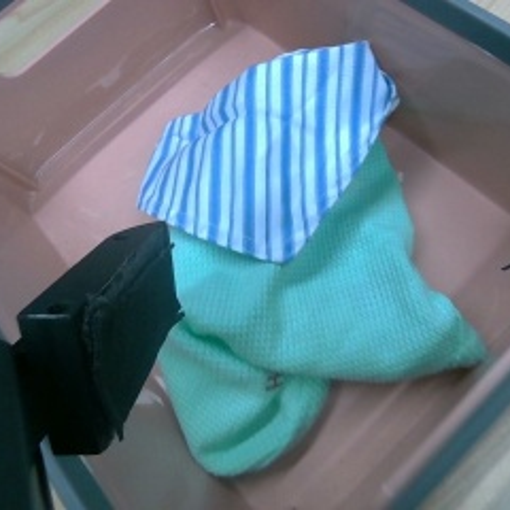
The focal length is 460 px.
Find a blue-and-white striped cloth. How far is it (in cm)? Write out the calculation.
Pixel: (275, 160)
Endpoints: (206, 239), (323, 46)
Size in the image = √((323 - 206)² + (239 - 46)²) = 226 px
Physical size ≈ 9.9 cm
Depth = focal length × physical size / size in the image = 460 × 9.9 / 226 = 20.2 cm
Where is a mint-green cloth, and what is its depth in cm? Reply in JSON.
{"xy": [332, 309], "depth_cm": 18.2}
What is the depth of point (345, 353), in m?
0.176
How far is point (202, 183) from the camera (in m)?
0.196
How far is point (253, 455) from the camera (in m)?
0.183
